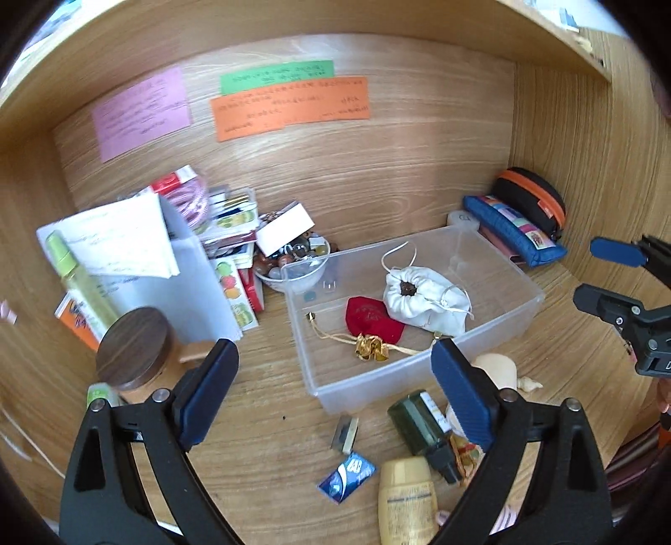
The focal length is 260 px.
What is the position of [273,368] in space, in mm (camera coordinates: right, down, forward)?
(-70, 109, 271)

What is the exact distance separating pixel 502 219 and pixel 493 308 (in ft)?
0.533

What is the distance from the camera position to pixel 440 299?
0.244 m

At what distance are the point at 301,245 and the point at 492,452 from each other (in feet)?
1.025

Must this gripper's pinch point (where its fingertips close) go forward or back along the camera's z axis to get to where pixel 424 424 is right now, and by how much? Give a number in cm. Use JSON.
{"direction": "forward", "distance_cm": 4.2}

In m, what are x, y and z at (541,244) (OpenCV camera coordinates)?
(0.327, -0.043, 0.311)

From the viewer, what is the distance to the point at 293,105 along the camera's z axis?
278 millimetres

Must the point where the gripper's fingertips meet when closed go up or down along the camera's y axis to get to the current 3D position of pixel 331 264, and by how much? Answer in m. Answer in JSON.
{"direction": "up", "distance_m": 0.044}

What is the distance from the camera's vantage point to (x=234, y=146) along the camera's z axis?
0.289 metres

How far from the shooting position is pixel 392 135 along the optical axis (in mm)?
340

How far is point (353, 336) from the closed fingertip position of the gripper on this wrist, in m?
0.158

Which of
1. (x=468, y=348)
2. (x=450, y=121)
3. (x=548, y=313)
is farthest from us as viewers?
(x=450, y=121)

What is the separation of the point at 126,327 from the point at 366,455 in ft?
0.817

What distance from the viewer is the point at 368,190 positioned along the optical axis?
385 mm

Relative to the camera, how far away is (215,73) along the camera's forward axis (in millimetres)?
219

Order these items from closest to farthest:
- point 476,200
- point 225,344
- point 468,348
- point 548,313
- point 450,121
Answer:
point 225,344
point 468,348
point 548,313
point 450,121
point 476,200

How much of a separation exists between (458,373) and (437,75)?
16.27 inches

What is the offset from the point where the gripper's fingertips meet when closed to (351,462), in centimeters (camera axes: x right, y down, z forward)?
(1.4, 13.1, 4.8)

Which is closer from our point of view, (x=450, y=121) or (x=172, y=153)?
(x=172, y=153)

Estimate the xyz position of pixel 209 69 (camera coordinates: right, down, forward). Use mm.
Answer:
(-154, -246, 213)

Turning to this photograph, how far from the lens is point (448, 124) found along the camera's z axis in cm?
34.6

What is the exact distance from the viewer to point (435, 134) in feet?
1.159

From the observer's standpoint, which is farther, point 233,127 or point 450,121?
point 450,121

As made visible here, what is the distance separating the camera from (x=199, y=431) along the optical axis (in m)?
0.064

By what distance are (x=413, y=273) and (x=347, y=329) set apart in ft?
0.337

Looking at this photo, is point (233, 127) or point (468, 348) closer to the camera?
point (468, 348)

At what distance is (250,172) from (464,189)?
377 millimetres
